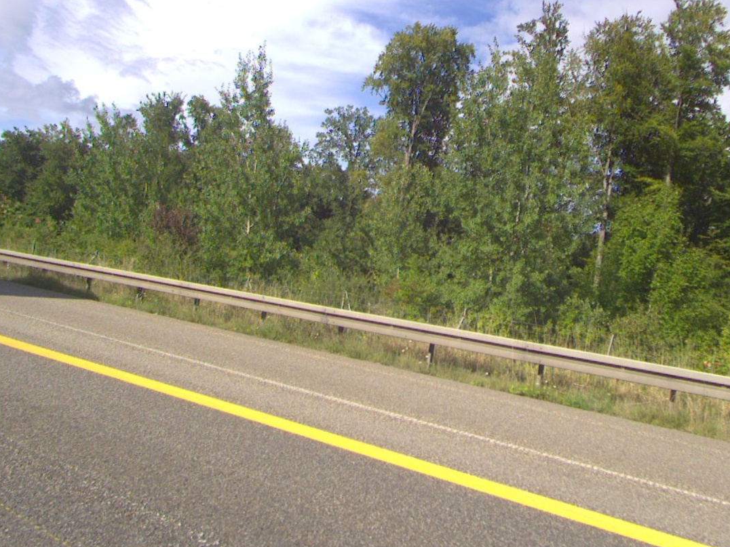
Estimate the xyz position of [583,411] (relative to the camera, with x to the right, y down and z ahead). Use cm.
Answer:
(295, 180, 888)

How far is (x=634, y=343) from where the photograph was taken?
17824mm

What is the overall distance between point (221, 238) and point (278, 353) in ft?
66.8

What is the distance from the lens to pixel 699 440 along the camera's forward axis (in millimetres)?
7915

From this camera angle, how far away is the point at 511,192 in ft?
67.3

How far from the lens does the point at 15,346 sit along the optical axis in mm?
8640

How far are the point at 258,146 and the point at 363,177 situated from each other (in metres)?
38.0

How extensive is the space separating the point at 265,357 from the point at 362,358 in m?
2.18

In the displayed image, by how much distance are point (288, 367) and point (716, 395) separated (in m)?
5.81

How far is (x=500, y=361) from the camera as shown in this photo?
1162 centimetres

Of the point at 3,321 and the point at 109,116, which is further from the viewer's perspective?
the point at 109,116

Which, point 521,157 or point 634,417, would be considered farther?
point 521,157

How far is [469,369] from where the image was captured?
11482 mm

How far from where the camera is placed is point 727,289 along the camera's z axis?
4044cm

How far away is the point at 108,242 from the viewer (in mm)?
33530

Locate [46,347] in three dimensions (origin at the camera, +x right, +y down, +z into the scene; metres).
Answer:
(-4.03, 0.90, 8.74)

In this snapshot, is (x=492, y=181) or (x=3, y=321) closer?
(x=3, y=321)

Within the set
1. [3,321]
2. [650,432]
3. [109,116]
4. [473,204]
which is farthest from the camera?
[109,116]

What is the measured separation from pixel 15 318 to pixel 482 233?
1678 centimetres

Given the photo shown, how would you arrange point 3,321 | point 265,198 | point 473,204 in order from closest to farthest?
point 3,321
point 473,204
point 265,198

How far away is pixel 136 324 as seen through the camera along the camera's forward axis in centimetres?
1230

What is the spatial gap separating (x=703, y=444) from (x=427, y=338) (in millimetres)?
4713

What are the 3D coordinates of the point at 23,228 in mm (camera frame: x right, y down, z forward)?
(-20299, -2621, 41044)
